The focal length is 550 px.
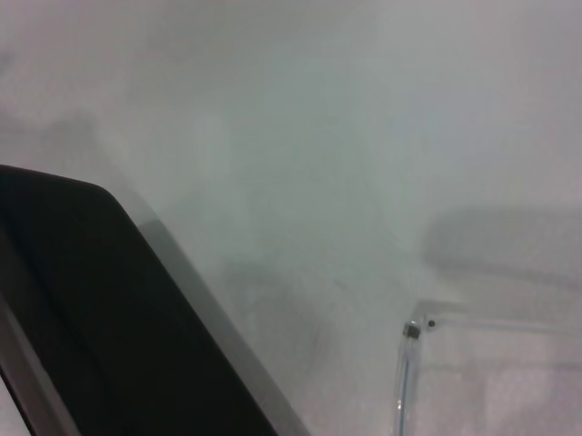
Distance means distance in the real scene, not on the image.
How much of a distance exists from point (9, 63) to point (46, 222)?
15.3 cm

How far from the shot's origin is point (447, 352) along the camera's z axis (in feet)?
0.752

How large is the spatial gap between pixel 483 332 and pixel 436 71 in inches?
5.24

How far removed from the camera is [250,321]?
240 mm

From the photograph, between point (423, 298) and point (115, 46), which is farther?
point (115, 46)

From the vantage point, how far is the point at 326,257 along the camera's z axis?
24.9 cm

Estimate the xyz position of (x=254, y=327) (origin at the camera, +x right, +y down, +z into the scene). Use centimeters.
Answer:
(-1.9, 4.7, 23.9)

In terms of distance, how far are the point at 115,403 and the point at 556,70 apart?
0.826 feet

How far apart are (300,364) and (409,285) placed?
0.058 m

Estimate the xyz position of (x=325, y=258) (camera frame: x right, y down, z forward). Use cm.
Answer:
(1.2, 1.8, 24.8)

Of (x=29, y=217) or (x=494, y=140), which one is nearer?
(x=29, y=217)

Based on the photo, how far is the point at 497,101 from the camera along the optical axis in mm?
273

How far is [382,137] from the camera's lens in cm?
27.0

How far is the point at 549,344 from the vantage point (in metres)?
0.228

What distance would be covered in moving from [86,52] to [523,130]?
0.757ft

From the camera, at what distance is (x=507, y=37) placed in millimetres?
286

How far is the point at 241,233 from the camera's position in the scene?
0.256 metres

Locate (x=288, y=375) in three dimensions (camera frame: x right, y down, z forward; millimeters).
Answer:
(-4, 65, 230)

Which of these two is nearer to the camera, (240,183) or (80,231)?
(80,231)

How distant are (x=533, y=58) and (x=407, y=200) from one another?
4.03 inches

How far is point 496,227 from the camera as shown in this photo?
0.249 meters
